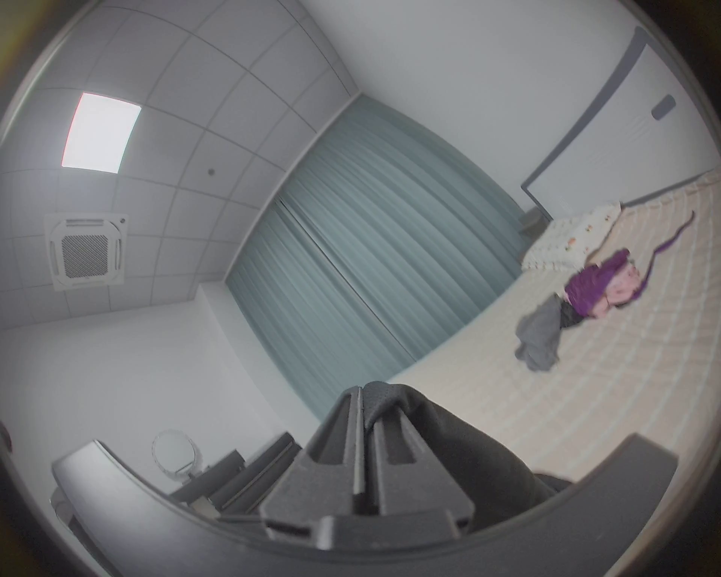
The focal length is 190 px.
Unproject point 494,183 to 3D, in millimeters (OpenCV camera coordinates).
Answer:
(1218, -950, 1410)

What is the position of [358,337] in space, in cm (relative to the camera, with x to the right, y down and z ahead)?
(-1.3, 50.8, 201.1)

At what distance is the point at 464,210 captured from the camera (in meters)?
1.54

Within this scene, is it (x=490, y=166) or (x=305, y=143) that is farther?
(x=305, y=143)

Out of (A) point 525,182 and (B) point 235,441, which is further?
(B) point 235,441

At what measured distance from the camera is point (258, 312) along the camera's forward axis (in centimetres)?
252.2

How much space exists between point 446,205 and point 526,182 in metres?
0.71

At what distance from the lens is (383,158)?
1.75 metres

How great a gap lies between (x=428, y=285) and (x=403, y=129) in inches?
64.14

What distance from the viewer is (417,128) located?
5.195ft

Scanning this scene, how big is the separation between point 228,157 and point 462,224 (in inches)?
91.43

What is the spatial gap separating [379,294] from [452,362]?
101.9 cm

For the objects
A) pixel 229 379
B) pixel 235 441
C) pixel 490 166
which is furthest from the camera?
pixel 229 379

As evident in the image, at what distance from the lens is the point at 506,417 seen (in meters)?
0.41

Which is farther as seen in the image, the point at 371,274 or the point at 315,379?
the point at 315,379

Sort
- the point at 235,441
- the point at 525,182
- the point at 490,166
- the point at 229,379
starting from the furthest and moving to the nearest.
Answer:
the point at 229,379 → the point at 235,441 → the point at 490,166 → the point at 525,182

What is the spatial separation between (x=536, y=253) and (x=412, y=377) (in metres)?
1.18

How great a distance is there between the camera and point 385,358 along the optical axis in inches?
75.61

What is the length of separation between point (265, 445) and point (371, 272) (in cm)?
239.3

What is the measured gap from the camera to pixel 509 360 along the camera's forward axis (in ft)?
2.01

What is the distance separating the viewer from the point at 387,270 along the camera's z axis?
1.85 metres

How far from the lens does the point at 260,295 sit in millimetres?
2480

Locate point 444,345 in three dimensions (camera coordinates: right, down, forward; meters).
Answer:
(0.629, 0.422, 1.342)
